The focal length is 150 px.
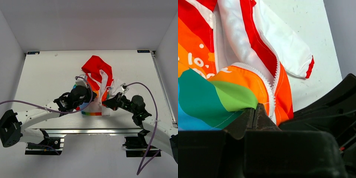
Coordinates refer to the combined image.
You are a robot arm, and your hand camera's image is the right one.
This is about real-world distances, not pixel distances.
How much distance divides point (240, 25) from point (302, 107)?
283 mm

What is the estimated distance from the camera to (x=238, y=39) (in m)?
0.248

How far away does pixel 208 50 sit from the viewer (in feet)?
0.945

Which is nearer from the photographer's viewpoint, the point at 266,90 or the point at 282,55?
the point at 266,90

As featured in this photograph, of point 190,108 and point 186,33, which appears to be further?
point 186,33

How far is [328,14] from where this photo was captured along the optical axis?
620 millimetres

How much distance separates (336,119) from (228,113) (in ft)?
0.466

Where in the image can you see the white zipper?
(270, 94)

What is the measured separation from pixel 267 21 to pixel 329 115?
303 mm

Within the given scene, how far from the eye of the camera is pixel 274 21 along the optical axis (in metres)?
0.402

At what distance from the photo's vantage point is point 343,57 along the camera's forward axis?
620 millimetres

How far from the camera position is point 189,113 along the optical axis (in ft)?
0.465

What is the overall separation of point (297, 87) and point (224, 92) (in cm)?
31.6

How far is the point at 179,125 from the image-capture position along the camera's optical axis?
14.9cm

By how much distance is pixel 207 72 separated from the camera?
280 millimetres

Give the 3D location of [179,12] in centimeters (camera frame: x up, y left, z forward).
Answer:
(14.2, 16.0, 26.1)

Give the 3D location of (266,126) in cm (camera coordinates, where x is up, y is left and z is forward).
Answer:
(-2.2, 0.0, 8.6)

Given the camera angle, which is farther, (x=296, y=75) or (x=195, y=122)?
(x=296, y=75)
